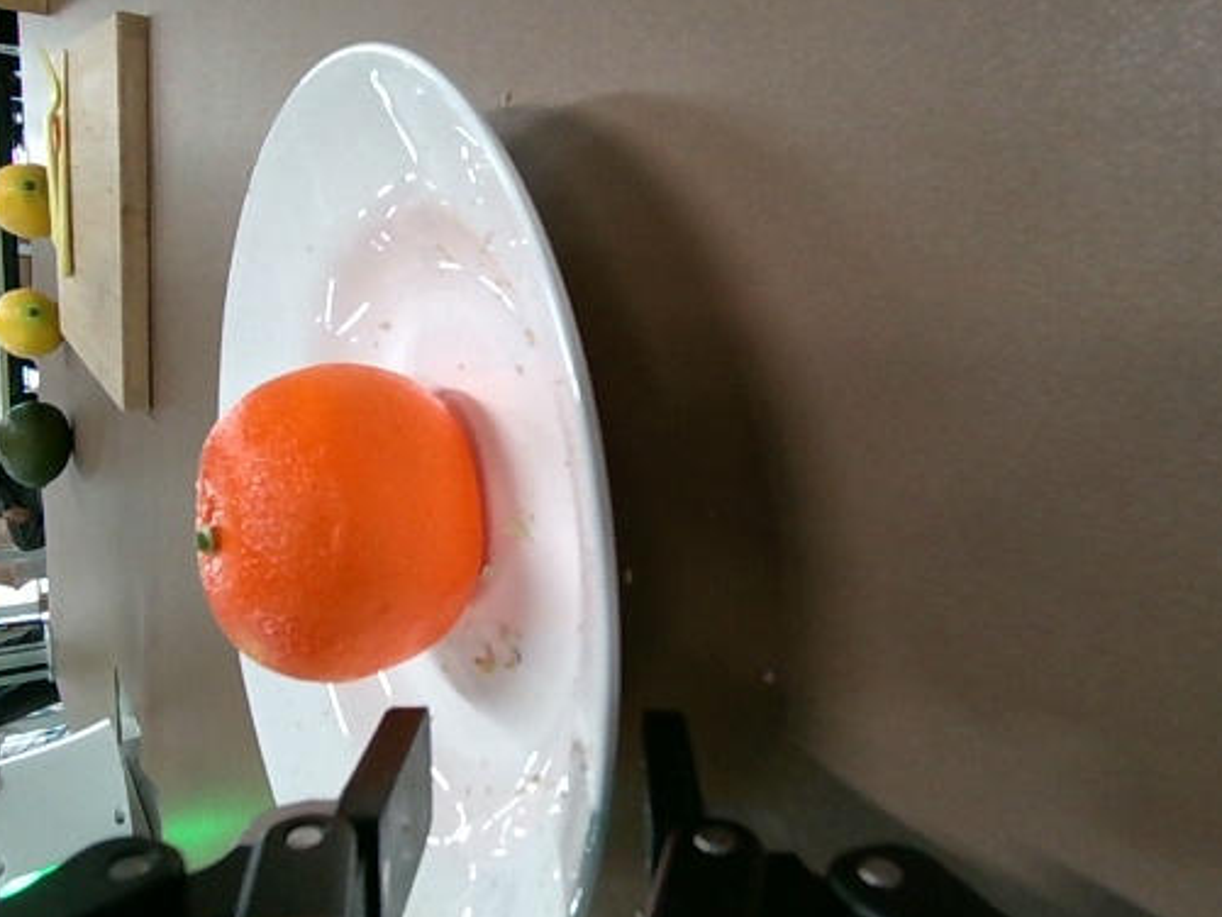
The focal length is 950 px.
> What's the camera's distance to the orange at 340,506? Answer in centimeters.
19.6 cm
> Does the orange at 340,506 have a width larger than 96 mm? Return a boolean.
False
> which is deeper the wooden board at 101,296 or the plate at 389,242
The wooden board
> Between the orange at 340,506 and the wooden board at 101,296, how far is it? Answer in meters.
0.533 m
